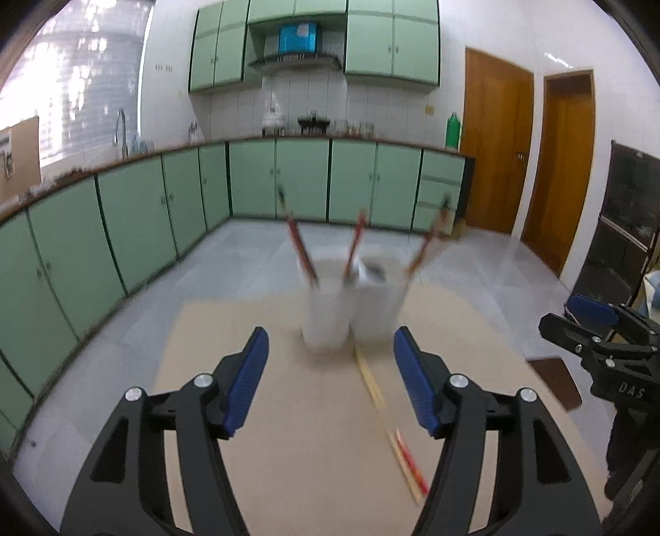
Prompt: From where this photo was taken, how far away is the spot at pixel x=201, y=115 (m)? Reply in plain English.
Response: Somewhere near 2.1 m.

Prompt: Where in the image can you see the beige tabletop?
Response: x=264, y=412

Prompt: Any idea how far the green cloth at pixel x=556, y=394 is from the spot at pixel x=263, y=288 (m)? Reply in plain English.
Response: I don't see the green cloth anywhere in the frame.

